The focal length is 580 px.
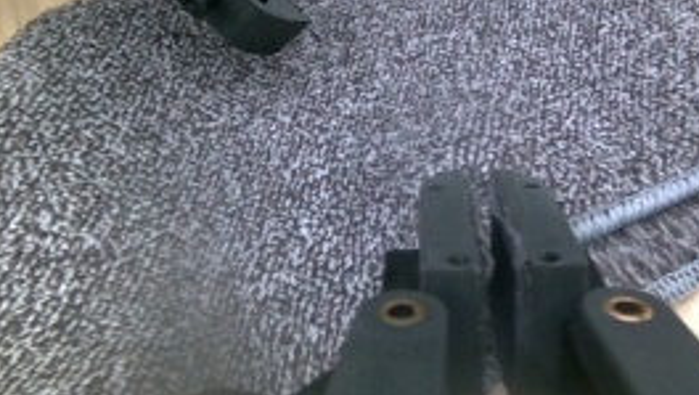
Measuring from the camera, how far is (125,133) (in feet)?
0.46

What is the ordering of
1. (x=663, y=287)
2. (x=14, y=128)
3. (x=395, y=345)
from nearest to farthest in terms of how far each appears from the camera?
(x=395, y=345), (x=663, y=287), (x=14, y=128)

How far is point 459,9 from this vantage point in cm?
16.0

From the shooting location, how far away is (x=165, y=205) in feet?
0.41

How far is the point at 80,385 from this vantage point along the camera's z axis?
10.2cm

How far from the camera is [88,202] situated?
126mm

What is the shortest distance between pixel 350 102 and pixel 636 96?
0.07m

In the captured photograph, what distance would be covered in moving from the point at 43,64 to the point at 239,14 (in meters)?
0.06

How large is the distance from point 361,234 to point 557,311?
49 millimetres

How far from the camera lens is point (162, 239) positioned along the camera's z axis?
0.392ft

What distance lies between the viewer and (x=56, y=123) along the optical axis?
0.14m

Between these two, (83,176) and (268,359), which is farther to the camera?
(83,176)

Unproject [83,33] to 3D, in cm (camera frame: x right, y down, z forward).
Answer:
(-7.0, -4.4, 16.3)

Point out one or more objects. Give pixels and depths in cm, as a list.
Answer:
- towel (597,27): 14.3 cm

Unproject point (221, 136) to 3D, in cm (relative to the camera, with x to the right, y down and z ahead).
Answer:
(-2.9, -1.4, 13.9)

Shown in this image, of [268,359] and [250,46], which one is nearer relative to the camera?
[268,359]

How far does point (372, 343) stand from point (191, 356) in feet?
0.17

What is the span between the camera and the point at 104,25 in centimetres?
16.4
